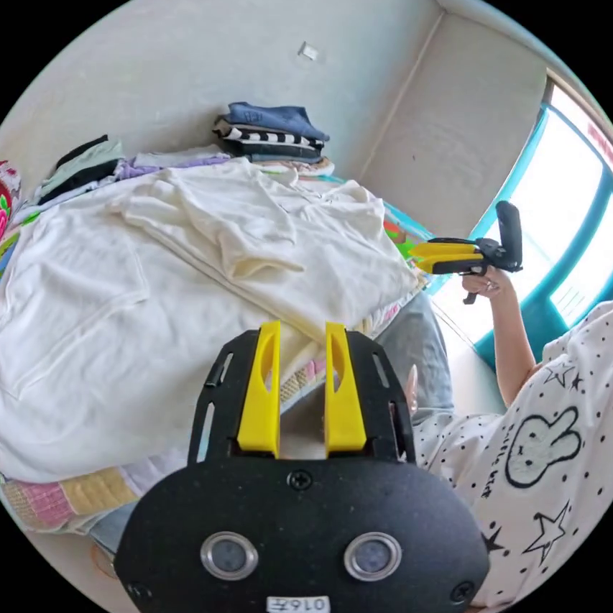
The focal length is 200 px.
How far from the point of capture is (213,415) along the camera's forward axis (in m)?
0.065

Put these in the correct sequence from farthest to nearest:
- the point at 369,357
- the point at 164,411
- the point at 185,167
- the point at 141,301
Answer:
the point at 185,167 > the point at 141,301 > the point at 164,411 > the point at 369,357

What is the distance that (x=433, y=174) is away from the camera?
4.185 ft

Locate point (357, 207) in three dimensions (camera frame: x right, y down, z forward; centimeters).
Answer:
(15.7, -31.0, 58.1)

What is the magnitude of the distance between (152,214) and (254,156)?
1.909 ft

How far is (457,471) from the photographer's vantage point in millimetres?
184

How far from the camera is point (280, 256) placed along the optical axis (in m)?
0.231

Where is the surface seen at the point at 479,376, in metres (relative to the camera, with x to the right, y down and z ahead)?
(1.530, 0.589, 1.317)

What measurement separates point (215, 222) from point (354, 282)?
0.217 metres

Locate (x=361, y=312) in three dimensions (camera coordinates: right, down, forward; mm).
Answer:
(72, 8, 260)

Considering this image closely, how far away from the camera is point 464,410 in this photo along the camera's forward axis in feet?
3.372

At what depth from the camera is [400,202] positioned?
156.7 cm

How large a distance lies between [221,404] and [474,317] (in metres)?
2.255

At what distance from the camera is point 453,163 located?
111.9 centimetres

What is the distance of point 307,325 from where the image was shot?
0.698ft

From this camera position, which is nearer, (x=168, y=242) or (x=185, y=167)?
(x=168, y=242)

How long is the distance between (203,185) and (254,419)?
565 millimetres

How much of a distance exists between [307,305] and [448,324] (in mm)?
1975

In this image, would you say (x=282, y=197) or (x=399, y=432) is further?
(x=282, y=197)

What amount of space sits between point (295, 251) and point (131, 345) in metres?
0.237

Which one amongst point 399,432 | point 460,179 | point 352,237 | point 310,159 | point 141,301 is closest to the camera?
point 399,432

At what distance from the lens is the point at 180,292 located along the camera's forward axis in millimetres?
197

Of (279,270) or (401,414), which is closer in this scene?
(401,414)
